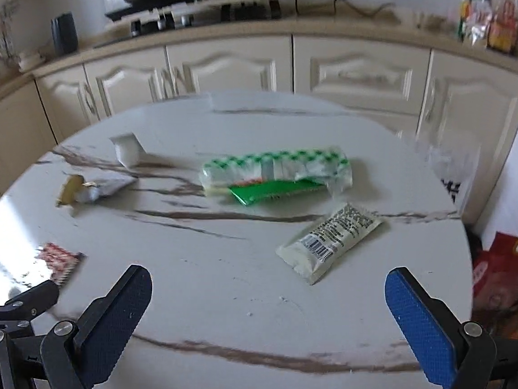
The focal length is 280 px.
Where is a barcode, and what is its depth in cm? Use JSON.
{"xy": [317, 245], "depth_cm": 20.3}
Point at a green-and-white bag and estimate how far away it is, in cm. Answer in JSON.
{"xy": [277, 172], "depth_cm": 25.5}
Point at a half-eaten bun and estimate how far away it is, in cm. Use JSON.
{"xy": [70, 189], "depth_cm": 25.2}
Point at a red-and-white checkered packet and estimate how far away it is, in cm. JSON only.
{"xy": [59, 257], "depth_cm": 20.3}
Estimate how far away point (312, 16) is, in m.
0.891
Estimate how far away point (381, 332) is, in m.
0.148
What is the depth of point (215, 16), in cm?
96.2
